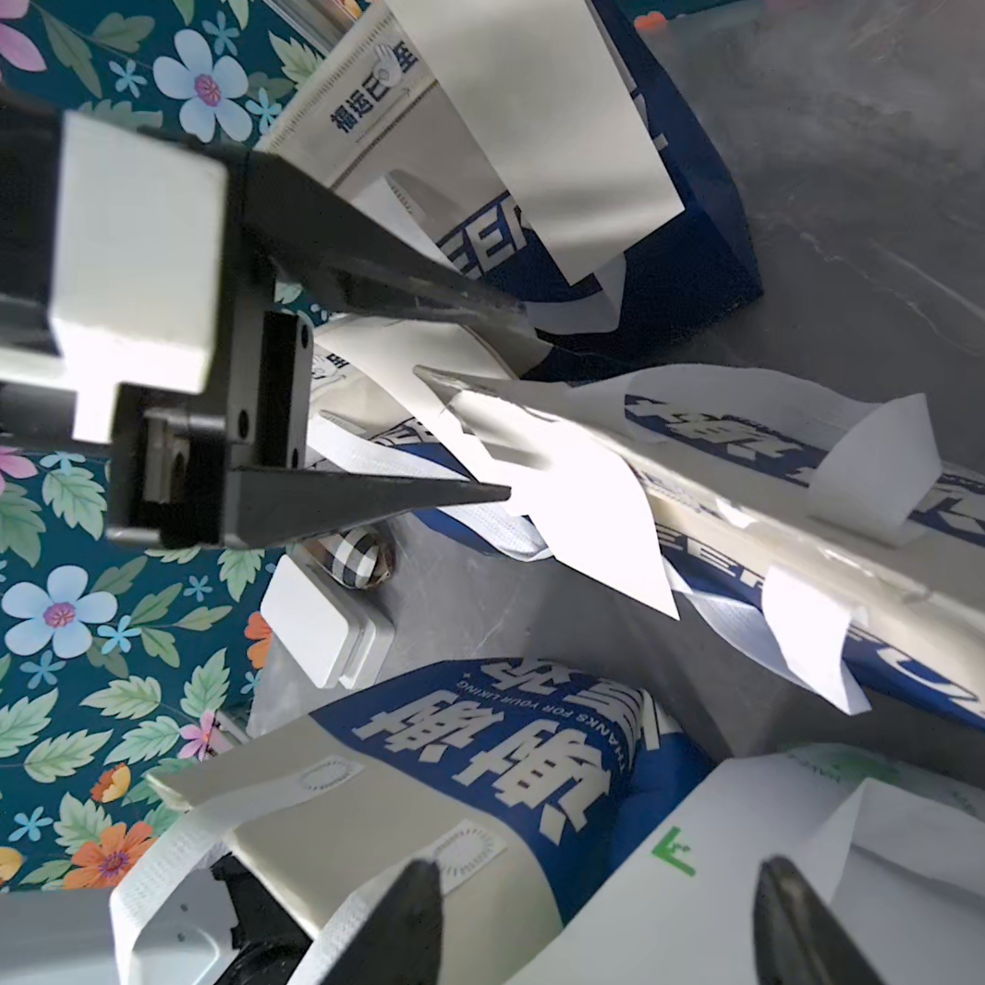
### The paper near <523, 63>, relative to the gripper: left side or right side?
left

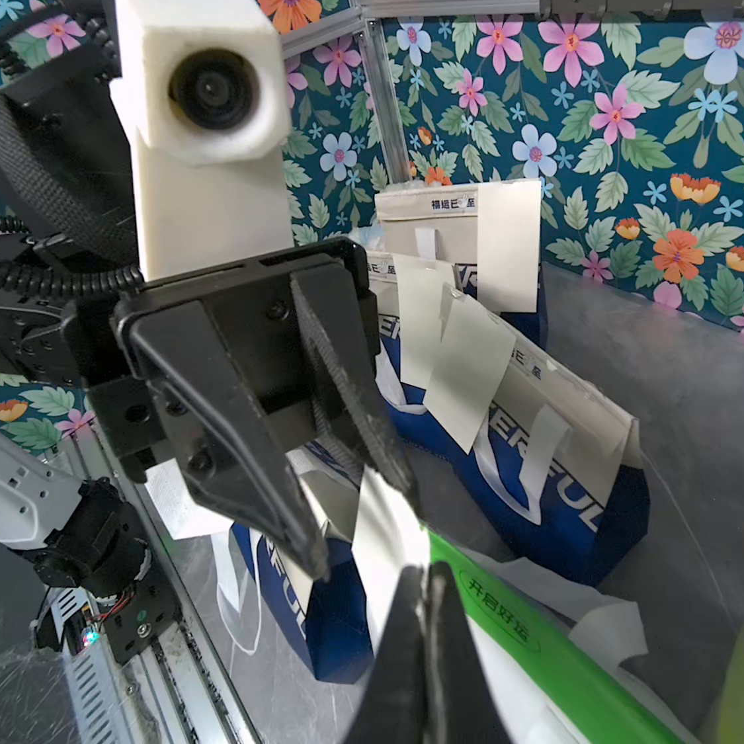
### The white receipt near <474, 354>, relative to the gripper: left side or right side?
right

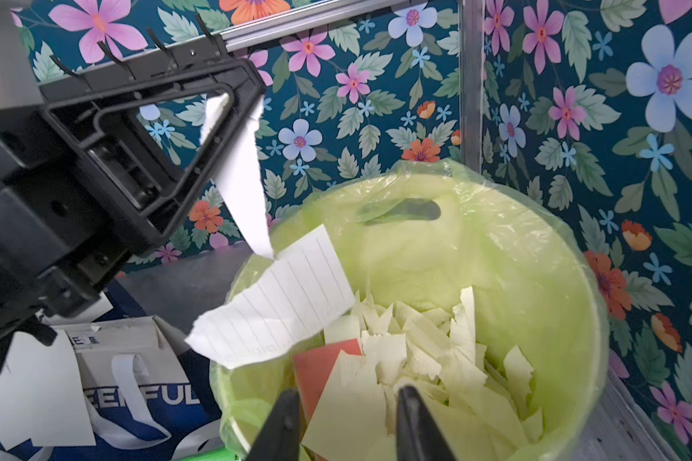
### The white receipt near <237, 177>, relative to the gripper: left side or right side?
left

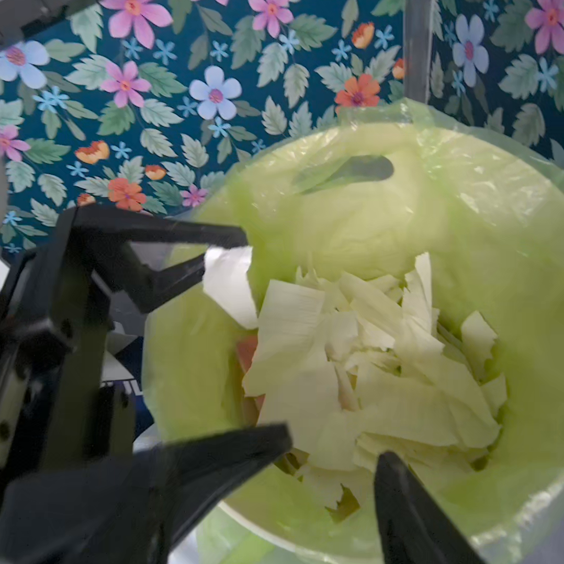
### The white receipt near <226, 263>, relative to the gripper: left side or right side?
left

